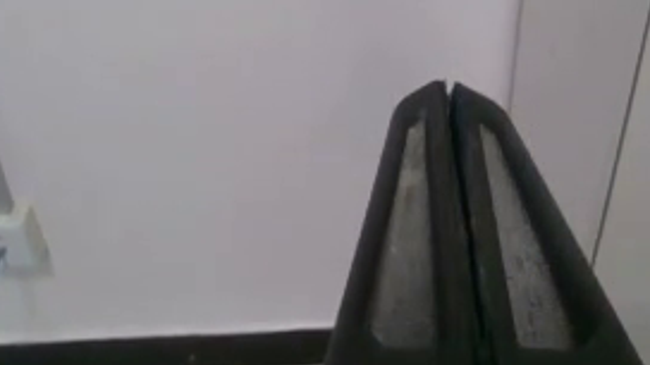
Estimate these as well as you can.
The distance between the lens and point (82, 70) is 676 mm.
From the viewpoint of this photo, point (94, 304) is 862 mm away.
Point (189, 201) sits 772 mm from the camera.
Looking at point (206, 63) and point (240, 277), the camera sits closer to point (206, 63).
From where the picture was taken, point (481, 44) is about 664 mm away.
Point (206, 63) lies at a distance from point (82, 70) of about 105 mm.
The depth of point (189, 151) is 734 mm.
